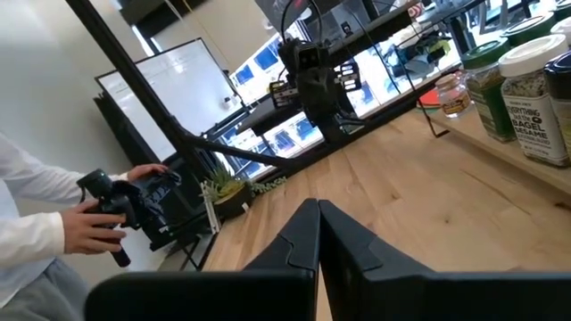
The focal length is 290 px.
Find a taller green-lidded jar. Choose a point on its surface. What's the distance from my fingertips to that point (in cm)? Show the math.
Where the fingertips would meet: pixel (319, 210), depth ≈ 10.9 cm
Taller green-lidded jar: pixel (484, 79), depth ≈ 30.4 cm
Forward = object depth - fingertip depth = 30.4 - 10.9 = 19.5 cm
Right of the fingertips ≈ 19.5 cm
Down from the fingertips ≈ -10.5 cm
Total distance = sqrt(forward^2 + right^2 + down^2) = sqrt(19.5^2 + 19.5^2 + (-10.5)^2) = 29.5 cm
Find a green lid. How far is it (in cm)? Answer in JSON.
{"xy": [484, 54], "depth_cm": 29.9}
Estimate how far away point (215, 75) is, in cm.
305.2
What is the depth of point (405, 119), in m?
0.690
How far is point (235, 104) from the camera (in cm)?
314.6
